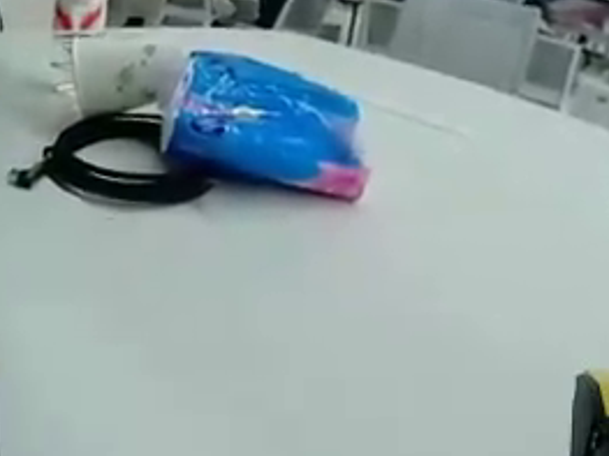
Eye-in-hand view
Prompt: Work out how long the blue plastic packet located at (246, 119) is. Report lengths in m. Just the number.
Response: 0.127

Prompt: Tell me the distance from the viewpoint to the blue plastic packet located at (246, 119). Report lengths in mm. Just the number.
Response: 314

